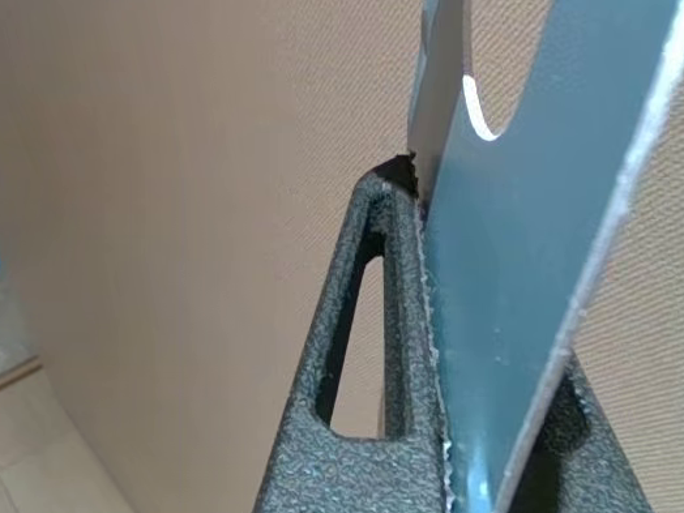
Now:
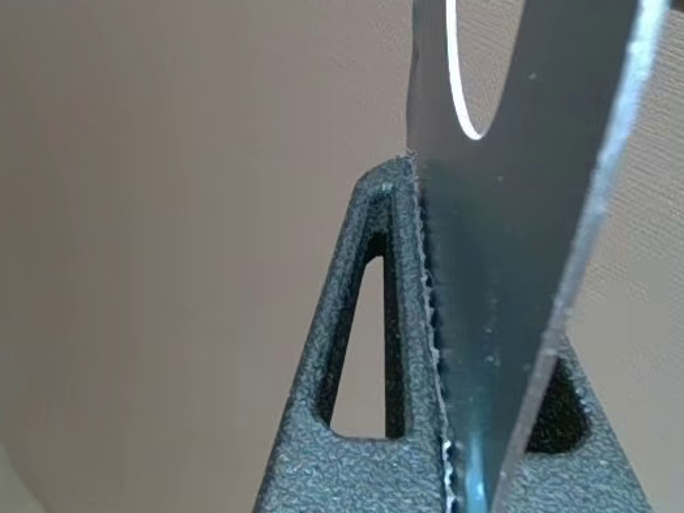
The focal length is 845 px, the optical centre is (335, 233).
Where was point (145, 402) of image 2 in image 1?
[145, 333]
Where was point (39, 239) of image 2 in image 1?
[53, 171]
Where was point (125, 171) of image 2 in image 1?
[105, 97]
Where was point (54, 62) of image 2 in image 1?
out of view
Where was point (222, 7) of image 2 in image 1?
out of view
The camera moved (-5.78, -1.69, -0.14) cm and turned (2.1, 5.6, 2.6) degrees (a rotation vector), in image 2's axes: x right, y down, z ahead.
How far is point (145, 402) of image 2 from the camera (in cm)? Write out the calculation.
In image 1: (145, 333)
Lens distortion: small
Corrected for the turn = (145, 333) rotated by (-2.1, -5.6, -2.6) degrees = (60, 378)
Parallax in x = 60 - 145 = -85 px
Pixels from centre = 60 - 335 = -275 px
Depth = (focal length * move right - pixels from centre * move ahead) / parallax = (845 * (-5.78) - (-275) * (-0.14)) / (-85) = (-4884.1 - 38.5) / (-85) = -4922.6 / (-85) = 57.9 cm
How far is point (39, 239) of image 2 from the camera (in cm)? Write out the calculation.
In image 1: (53, 171)
Lens distortion: small
Corrected for the turn = (53, 171) rotated by (-2.1, -5.6, -2.6) degrees = (-44, 216)
Parallax in x = -44 - 39 = -83 px
Pixels from centre = -44 - 335 = -379 px
Depth = (focal length * move right - pixels from centre * move ahead) / parallax = (845 * (-5.78) - (-379) * (-0.14)) / (-83) = (-4884.1 - 53.06) / (-83) = -4937.16 / (-83) = 59.5 cm
